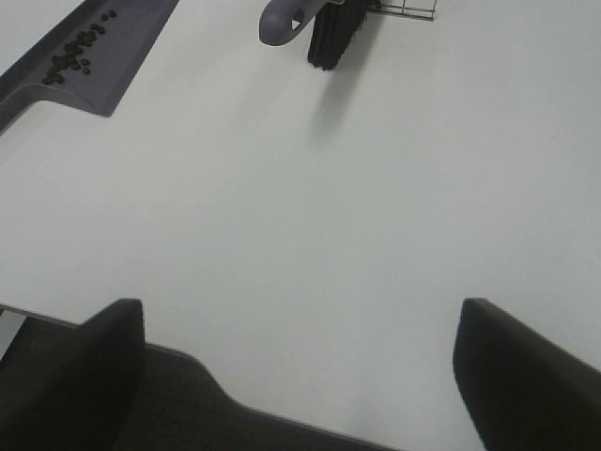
How do pixel (392, 309) and pixel (101, 43) compare, which is closer to the camera? Reply in plain English.
=> The nearer one is pixel (392, 309).
Quick check: how far is pixel (101, 43) from pixel (365, 303)? Reply in plain English.
=> Straight line: 428mm.
Is the distance from the camera to pixel (497, 168) smaller than the distance from the camera to pixel (294, 372)? Answer yes or no.
=> No
depth of pixel (365, 303)
Reply in plain English.
=> Roughly 378mm from the viewpoint.
What's the depth of pixel (495, 32) in this frame? Reply in plain English.
=> That's 565mm.
How far are pixel (543, 208) and pixel (495, 32) from each other? Reply in plain English.
=> ~251mm
i need the depth for pixel (543, 208)
Reply in plain English.
=> That's 428mm.
